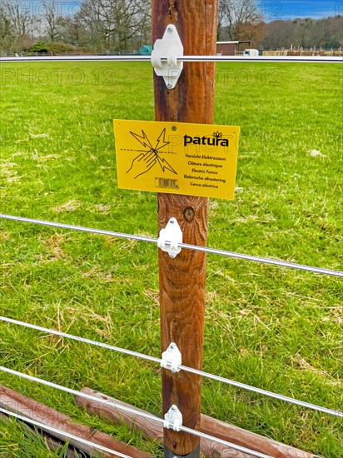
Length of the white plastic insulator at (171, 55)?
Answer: About 98 mm, I think.
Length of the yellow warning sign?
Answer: About 197 mm, I think.
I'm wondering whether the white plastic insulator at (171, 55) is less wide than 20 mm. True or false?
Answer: False
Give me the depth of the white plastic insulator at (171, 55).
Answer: The camera is 995 mm from the white plastic insulator at (171, 55).
